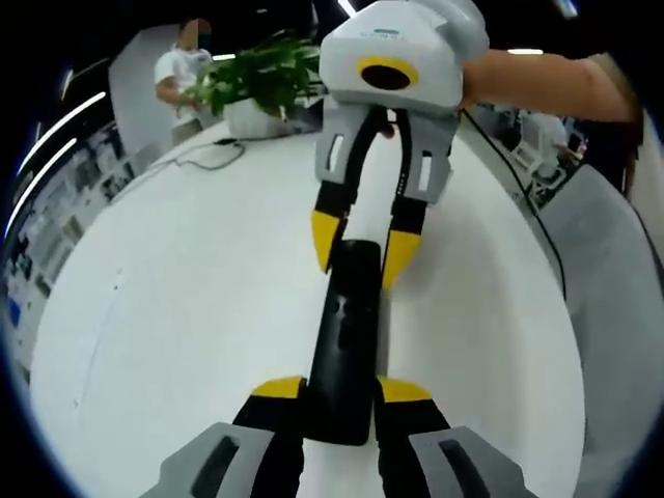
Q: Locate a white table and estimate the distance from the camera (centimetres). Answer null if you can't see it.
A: (x=186, y=311), 17.9 centimetres
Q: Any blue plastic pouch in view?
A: No.
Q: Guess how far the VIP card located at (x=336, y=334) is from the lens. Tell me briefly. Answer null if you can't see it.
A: null
